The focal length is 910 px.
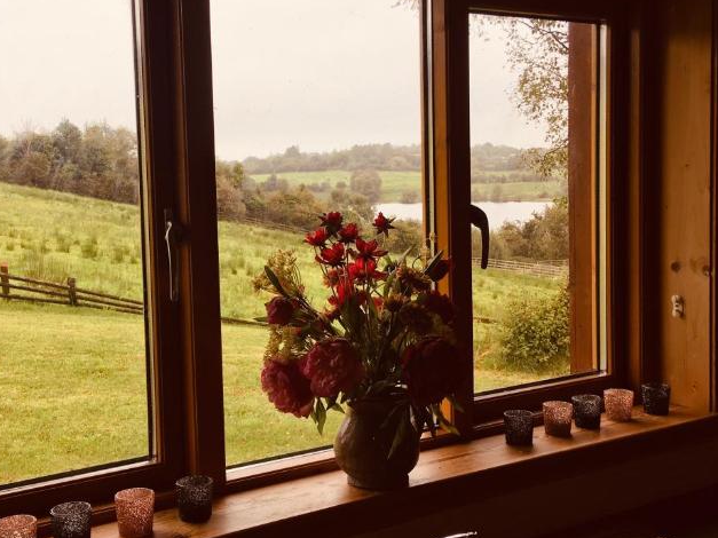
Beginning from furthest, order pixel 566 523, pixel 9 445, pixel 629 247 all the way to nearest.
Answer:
pixel 629 247, pixel 566 523, pixel 9 445

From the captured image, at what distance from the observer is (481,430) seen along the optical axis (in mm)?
2132

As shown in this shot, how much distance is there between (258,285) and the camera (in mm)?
1717

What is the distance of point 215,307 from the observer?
1.72 m

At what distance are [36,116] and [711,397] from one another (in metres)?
1.74

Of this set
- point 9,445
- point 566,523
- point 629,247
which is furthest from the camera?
point 629,247

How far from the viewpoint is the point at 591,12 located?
2.33m

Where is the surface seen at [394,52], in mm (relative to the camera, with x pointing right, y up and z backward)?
(78, 484, -2026)

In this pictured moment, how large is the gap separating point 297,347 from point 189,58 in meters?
0.57

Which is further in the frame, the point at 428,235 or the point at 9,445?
the point at 428,235

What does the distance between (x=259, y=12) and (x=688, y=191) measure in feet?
3.96

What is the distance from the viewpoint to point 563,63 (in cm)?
233

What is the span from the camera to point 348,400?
1.75 meters

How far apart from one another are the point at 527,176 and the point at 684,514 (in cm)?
90

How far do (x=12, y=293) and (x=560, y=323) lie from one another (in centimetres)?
138

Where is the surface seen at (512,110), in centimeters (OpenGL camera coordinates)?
(37, 39, -223)

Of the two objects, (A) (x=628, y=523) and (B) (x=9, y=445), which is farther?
(A) (x=628, y=523)

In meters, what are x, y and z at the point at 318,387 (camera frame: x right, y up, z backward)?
(-0.07, -0.21, -1.62)

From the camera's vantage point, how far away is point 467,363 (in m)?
2.09

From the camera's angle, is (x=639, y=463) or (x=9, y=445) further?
(x=639, y=463)

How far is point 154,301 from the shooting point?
5.59 ft

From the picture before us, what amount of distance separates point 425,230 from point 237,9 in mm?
646

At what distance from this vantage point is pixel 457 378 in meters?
1.68
